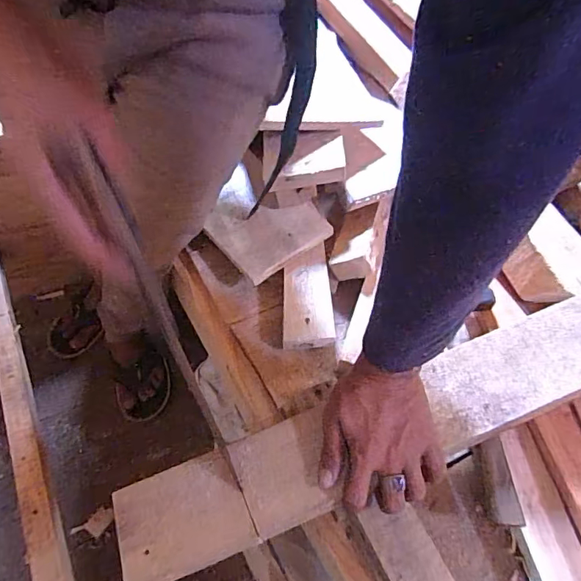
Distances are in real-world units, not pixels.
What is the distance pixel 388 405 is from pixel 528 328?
0.184 metres

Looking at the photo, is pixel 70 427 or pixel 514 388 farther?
pixel 70 427

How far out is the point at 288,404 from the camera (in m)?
0.526

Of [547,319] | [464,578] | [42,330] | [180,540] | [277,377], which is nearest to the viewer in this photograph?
[180,540]

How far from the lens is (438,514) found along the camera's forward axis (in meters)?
0.467

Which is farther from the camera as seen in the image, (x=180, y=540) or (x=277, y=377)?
(x=277, y=377)

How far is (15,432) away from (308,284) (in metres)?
0.432

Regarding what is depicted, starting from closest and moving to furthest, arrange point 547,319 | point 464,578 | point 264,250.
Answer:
1. point 464,578
2. point 547,319
3. point 264,250

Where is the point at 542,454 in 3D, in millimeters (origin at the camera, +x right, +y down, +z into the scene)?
(258, 170, 478)

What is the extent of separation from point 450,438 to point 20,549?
2.582ft

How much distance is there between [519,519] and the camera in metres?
0.420

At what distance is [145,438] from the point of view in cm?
90.3

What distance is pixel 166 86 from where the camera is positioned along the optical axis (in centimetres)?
44.6

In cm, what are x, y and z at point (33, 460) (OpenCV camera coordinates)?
(-33.0, 22.1, 58.2)

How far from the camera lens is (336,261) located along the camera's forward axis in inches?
24.34

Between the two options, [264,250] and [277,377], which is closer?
[277,377]

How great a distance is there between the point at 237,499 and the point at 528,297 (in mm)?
401

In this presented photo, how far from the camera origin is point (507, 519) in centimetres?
42.6

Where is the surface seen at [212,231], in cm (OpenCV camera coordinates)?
(-10.4, -7.4, 63.5)

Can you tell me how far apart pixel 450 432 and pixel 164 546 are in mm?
273

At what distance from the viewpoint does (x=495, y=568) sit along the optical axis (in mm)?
440

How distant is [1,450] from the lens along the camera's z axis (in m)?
0.899

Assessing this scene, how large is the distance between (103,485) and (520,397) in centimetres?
74.1
